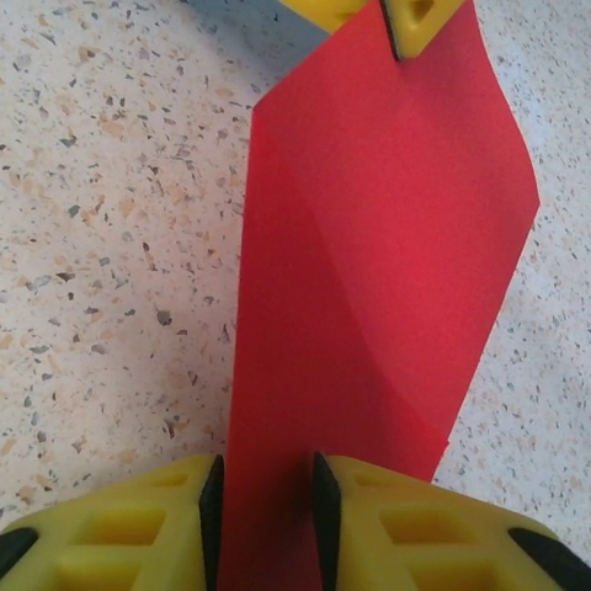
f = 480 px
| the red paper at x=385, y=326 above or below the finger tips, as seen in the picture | above |
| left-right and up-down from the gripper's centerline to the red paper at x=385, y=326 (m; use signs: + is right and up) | +0.03, +0.01 |
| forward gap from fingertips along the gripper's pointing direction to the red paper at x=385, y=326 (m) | 0.04 |
